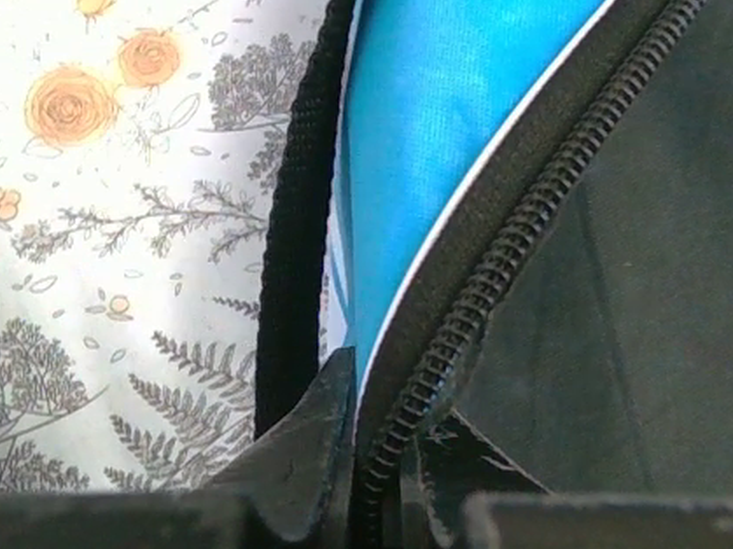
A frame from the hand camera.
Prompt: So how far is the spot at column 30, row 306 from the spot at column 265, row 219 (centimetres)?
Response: roughly 10.3 centimetres

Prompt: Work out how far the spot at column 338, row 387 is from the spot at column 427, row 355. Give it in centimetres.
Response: roughly 2.3 centimetres

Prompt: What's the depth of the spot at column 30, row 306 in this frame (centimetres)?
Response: roughly 31.4 centimetres

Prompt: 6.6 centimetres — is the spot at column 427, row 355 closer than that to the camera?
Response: no

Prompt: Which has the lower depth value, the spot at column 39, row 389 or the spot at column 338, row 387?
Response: the spot at column 338, row 387

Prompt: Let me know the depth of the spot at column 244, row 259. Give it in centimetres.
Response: roughly 33.1 centimetres

